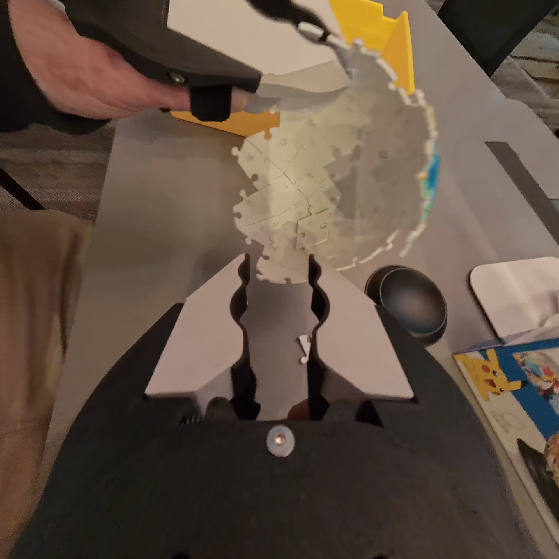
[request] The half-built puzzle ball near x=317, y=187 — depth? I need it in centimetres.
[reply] 17.9 cm
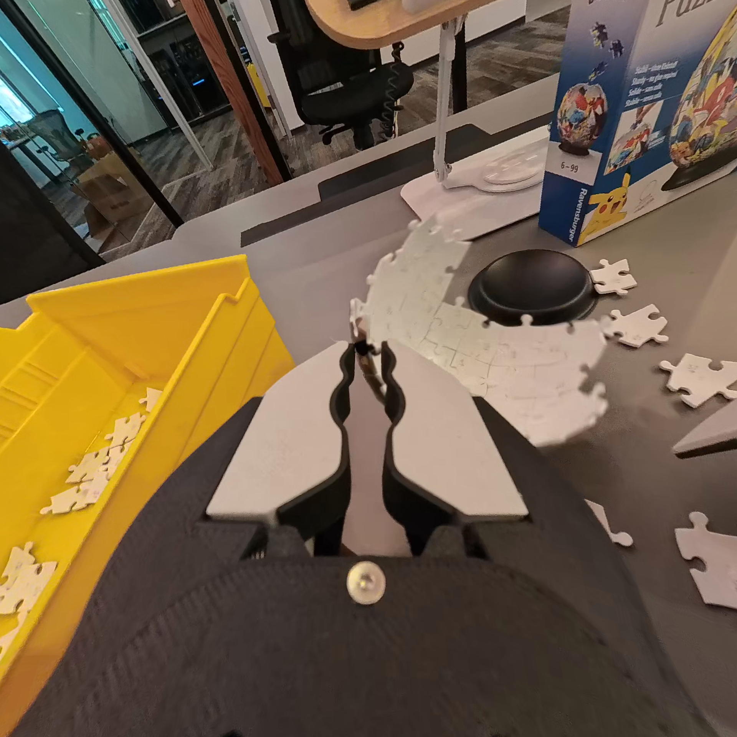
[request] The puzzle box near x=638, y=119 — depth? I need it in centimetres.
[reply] 19.5 cm
